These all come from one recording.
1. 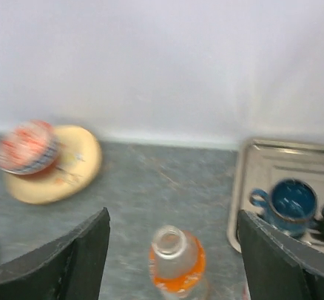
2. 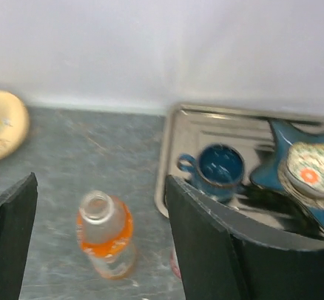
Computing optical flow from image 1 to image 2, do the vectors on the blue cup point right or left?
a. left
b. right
a. left

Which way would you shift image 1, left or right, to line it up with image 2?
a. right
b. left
b. left

